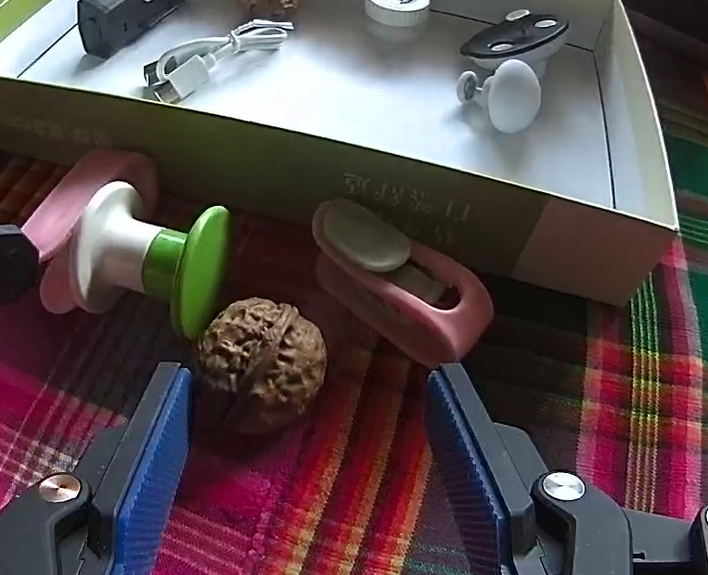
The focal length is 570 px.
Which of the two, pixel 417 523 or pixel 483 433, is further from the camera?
pixel 417 523

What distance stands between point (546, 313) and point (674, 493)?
0.06 meters

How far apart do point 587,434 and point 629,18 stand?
0.22m

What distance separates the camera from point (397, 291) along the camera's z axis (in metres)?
0.13

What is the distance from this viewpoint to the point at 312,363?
12.5 cm

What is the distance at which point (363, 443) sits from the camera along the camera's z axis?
0.426 feet

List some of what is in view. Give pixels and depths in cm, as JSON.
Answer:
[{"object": "shallow green box", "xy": [124, 132], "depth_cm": 14.7}, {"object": "pink holder", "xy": [403, 280], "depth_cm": 13.2}, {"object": "walnut", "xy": [263, 361], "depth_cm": 11.9}, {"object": "green-and-white knob", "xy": [161, 261], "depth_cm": 12.4}, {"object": "pink clip", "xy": [87, 192], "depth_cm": 13.5}]

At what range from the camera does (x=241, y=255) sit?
15.6 cm

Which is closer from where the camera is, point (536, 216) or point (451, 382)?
point (451, 382)

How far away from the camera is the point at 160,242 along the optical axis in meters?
0.12

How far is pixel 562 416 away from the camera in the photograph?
13.6 centimetres

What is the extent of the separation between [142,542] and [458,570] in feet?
0.23

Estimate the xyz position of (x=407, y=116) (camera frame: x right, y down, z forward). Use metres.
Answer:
(0.020, -0.060, 0.194)

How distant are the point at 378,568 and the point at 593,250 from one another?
0.09 meters

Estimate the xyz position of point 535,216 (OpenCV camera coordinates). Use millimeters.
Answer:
(45, -17, 134)

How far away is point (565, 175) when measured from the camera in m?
0.18

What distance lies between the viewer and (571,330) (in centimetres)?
15.1

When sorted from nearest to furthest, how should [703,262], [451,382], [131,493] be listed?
[131,493] < [451,382] < [703,262]
